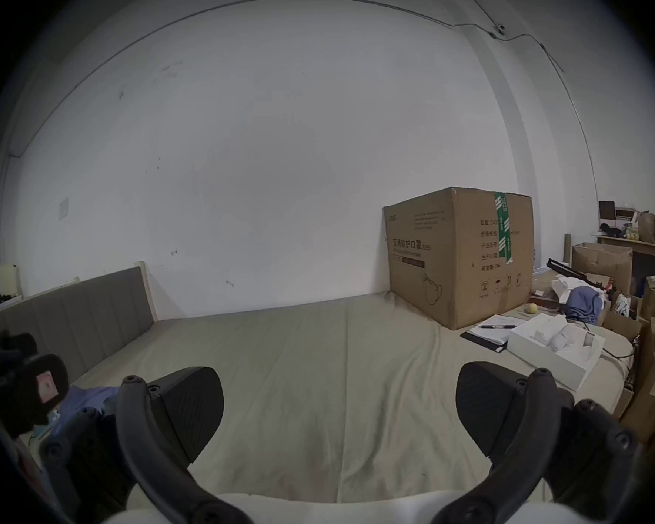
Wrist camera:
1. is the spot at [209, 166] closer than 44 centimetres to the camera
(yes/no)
no
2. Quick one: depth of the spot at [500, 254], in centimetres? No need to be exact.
around 62 centimetres
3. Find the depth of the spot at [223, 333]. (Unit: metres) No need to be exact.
around 0.82 metres
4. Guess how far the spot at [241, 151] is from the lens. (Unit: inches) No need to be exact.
around 40 inches
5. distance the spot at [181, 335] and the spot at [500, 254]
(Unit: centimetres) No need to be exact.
around 141 centimetres
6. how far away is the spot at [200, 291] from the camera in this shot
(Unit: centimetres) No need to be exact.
around 108 centimetres
